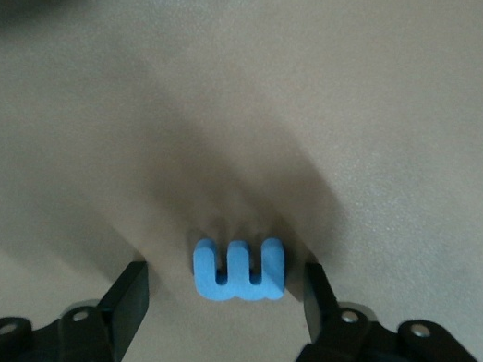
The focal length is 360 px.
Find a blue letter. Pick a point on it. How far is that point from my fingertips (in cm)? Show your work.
Where the fingertips would meet: at (225, 290), depth ≈ 16.4 cm
Blue letter: at (237, 270), depth ≈ 14.3 cm
Forward = object depth − fingertip depth = 14.3 − 16.4 = -2.1 cm
Right of the fingertips ≈ 0.6 cm
Down from the fingertips ≈ -1.6 cm
Straight-line distance = √(forward² + right² + down²) = √((-2.1)² + 0.6² + (-1.6)²) = 2.7 cm
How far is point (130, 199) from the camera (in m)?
0.141
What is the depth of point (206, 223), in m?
0.143
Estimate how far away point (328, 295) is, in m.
0.128
